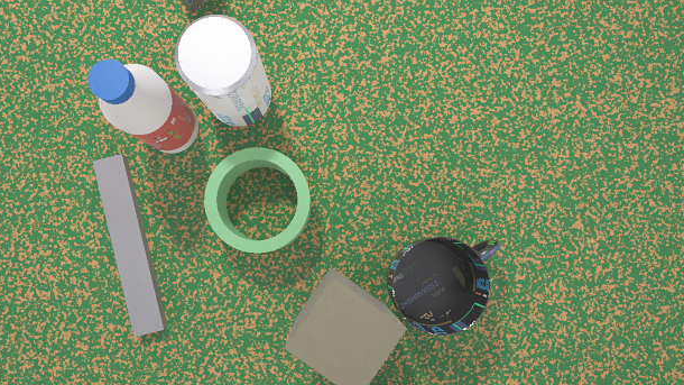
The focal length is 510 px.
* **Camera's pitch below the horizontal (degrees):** 84
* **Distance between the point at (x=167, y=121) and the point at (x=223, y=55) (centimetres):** 8
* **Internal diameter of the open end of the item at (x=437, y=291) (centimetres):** 8
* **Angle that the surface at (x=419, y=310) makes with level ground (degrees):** 0
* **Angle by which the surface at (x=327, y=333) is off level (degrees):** 0
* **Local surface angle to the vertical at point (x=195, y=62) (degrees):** 90
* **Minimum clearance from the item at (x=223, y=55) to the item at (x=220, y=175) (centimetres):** 3
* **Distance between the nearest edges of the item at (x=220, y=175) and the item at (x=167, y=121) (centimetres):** 5
